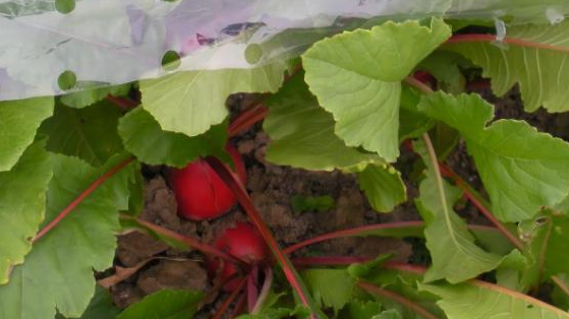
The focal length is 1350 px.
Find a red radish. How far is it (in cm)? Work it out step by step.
Pixel: (205, 188)
Opposite edges: (176, 205), (242, 165)
Apparent size = √((242 − 176)² + (205 − 165)²) = 77 px
Physical size ≈ 3.2 cm
Distance = focal length × physical size ÷ apparent size = 1350 × 3.2 ÷ 77 = 56.1 cm
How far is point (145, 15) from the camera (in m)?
0.447
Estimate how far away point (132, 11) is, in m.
0.445
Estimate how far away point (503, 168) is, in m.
0.468
